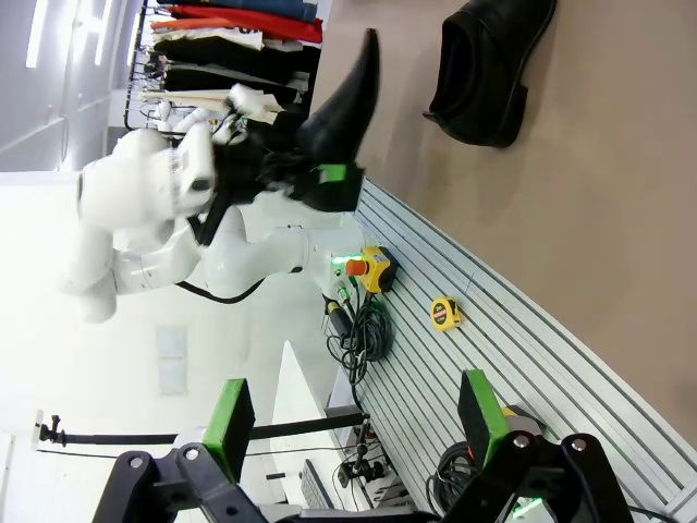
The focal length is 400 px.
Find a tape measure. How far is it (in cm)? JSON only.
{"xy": [447, 316], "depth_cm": 67.6}
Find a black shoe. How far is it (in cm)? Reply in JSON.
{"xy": [492, 35], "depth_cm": 31.3}
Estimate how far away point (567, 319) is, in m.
0.332
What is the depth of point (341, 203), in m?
0.579
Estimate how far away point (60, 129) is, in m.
3.080
